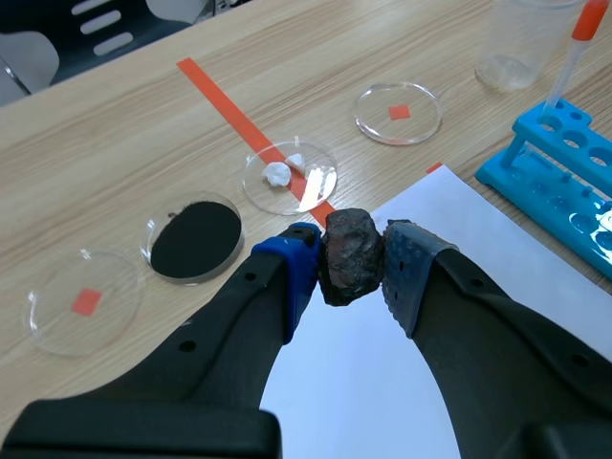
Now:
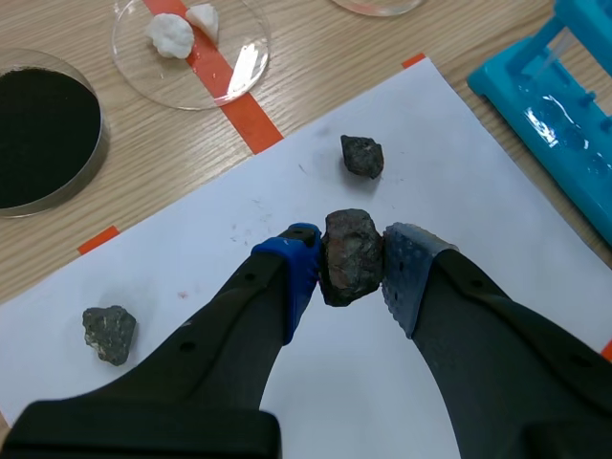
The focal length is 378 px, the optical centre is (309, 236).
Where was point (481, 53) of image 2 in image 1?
[483, 156]
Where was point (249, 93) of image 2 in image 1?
[326, 201]
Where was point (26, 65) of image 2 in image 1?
[197, 200]
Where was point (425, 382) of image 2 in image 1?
hidden
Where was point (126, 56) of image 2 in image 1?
[251, 188]
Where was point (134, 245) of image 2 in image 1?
hidden
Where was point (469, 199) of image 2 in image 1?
[486, 254]
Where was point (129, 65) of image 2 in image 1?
[253, 193]
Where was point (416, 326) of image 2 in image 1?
on the gripper
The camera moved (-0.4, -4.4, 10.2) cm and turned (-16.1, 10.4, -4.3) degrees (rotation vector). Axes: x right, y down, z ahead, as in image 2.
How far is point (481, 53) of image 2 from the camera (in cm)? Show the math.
In image 1: (483, 156)
Lens distortion: small
Without the rotation = (483, 156) rotated by (16.1, -10.4, 4.3) degrees = (427, 56)
Disparity in x = 427 - 481 = -54 px
Pixels from centre = 427 - 309 = 118 px
Depth = (focal length * move right - pixels from centre * move ahead) / disparity = (378 * (-0.4) - 118 * 10.2) / (-54) = (-151.2 - 1203.6) / (-54) = -1354.8 / (-54) = 25.1 cm
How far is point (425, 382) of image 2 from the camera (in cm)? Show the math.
In image 1: hidden, so can't triangulate
Estimated depth ≈ 19.1 cm
